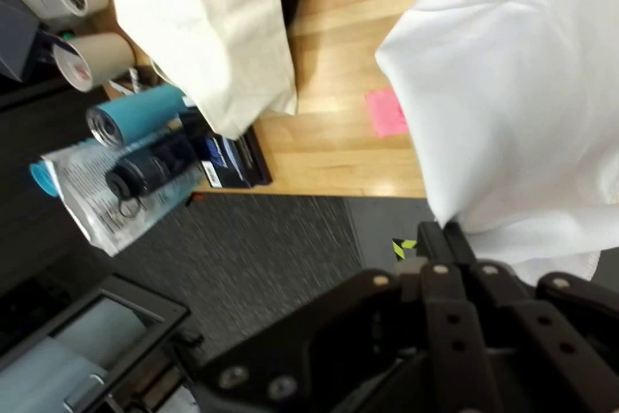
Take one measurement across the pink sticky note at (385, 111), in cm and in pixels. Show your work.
Real span ≈ 7.6 cm
Edge pixels: (379, 90), (392, 134)
Apparent span = √((392 − 379)² + (134 − 90)²) = 46 px
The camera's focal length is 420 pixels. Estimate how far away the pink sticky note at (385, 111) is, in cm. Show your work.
Depth = focal length × real span / apparent span = 420 × 7.6 / 46 = 69.4 cm
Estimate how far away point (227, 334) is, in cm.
331.5
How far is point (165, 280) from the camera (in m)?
3.264
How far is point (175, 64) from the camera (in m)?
0.632
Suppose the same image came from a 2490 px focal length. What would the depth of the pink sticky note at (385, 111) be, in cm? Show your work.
Depth = focal length × real span / apparent span = 2490 × 7.6 / 46 = 411.4 cm
